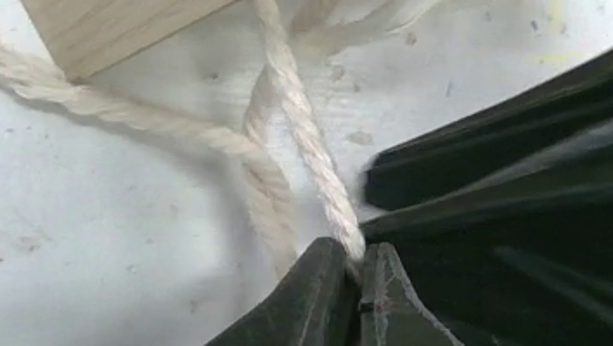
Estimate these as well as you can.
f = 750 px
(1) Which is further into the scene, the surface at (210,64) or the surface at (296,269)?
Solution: the surface at (210,64)
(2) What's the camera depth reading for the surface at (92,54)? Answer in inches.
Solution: around 7.1 inches
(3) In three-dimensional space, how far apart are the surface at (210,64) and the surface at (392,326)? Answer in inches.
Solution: around 5.6 inches
